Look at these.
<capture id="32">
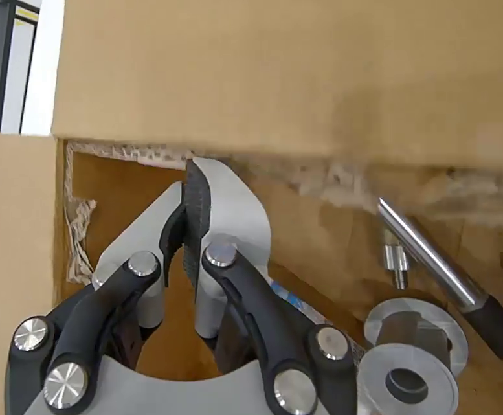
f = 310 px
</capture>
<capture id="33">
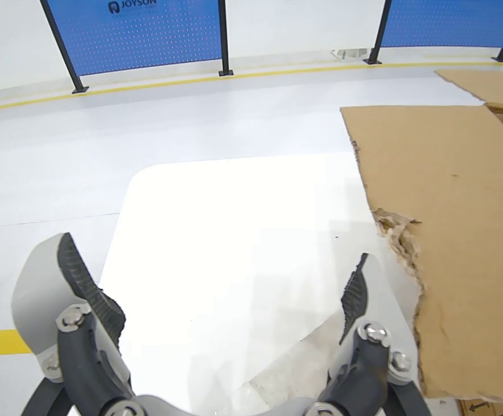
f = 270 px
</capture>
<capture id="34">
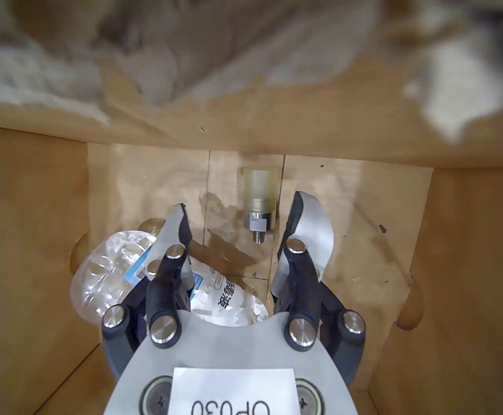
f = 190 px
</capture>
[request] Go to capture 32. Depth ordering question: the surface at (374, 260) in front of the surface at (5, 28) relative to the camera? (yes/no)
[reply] yes
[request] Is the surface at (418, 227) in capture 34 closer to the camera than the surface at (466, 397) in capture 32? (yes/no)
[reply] no
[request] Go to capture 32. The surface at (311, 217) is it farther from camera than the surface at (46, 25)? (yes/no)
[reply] no
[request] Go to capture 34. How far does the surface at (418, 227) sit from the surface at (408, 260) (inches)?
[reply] about 5.1 inches
